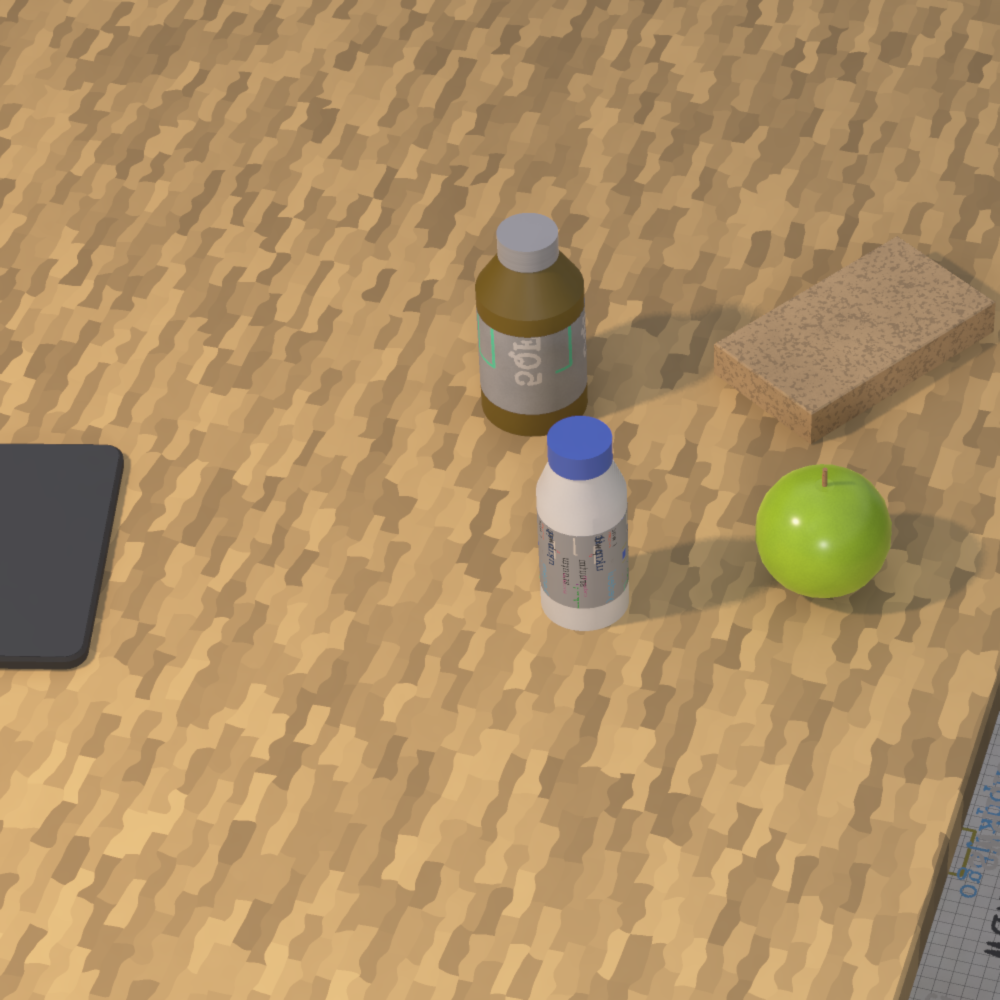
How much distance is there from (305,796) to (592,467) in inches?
7.83

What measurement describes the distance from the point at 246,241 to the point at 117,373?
0.120 metres

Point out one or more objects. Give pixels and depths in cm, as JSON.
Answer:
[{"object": "box", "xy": [853, 339], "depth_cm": 192.3}]

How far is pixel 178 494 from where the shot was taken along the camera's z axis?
1891 mm

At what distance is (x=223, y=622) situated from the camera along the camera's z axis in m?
1.824

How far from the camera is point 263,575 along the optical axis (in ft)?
6.057

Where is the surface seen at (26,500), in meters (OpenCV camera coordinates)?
(-0.233, 0.000, 1.880)

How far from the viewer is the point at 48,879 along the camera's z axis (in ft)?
5.609

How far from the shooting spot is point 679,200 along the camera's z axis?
2.043m

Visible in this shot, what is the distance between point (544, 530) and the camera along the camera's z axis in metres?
1.778

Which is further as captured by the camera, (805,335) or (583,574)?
(805,335)

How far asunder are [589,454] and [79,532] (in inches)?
10.79

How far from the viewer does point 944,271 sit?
1.959 m

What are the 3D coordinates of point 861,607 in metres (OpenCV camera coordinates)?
(0.172, 0.051, 1.814)

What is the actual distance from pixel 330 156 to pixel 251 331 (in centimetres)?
14.9

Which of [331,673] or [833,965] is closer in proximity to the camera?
[833,965]

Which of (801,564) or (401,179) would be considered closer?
(801,564)

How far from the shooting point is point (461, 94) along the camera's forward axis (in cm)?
211.9
